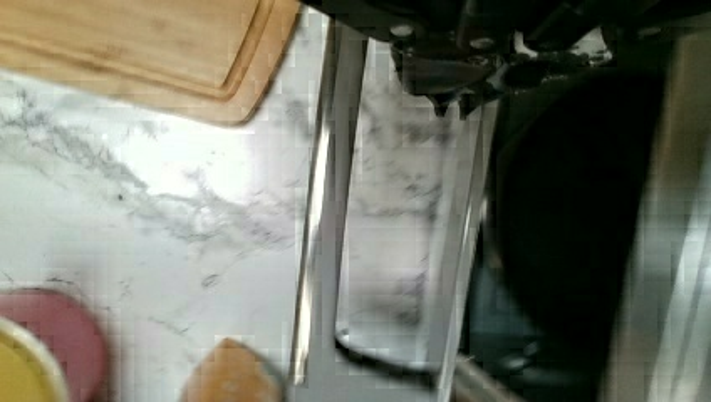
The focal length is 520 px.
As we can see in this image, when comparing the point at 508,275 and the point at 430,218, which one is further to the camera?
the point at 430,218

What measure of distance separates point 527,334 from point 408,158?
0.481 ft

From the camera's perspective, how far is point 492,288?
13.70 inches

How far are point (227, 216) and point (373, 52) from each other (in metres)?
0.156

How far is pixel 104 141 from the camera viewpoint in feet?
1.145

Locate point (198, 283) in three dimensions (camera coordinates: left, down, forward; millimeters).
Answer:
(116, 63, 367)

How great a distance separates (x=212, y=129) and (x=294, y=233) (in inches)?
3.66

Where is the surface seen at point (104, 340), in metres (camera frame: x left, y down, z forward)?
(0.179, 0.101, 0.360)

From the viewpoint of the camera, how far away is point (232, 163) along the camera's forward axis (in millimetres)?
364

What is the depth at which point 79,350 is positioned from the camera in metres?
0.315

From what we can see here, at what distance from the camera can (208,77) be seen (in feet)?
1.110

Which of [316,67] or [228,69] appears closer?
[228,69]

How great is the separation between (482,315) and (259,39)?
0.778 ft

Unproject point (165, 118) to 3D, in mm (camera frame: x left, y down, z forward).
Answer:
(135, -53, 354)

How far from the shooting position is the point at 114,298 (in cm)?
35.9

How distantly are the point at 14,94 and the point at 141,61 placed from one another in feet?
0.290

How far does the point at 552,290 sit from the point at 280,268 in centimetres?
18.9

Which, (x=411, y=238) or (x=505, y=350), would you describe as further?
(x=411, y=238)

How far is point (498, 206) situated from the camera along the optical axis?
1.129ft

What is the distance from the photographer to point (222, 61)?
33.9cm

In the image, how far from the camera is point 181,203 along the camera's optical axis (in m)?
0.360
